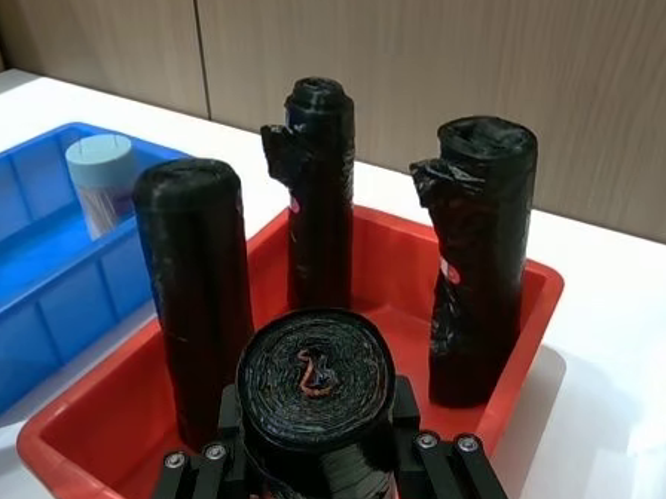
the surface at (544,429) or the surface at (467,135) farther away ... the surface at (544,429)
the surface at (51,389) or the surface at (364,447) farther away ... the surface at (51,389)
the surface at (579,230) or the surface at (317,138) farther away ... the surface at (579,230)
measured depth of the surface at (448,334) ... 0.323 m
